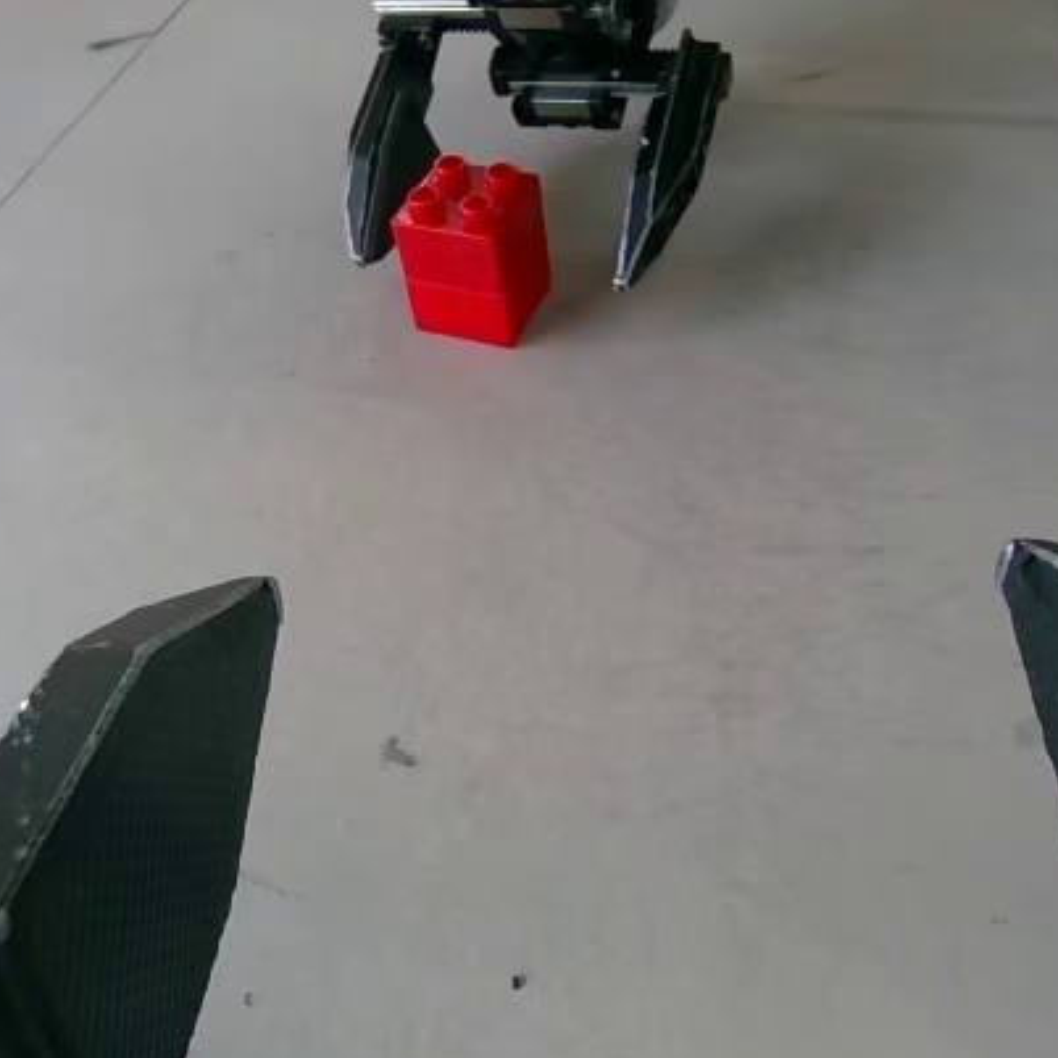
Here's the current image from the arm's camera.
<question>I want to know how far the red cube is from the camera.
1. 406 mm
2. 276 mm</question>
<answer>2</answer>
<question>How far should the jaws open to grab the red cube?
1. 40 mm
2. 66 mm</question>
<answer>1</answer>
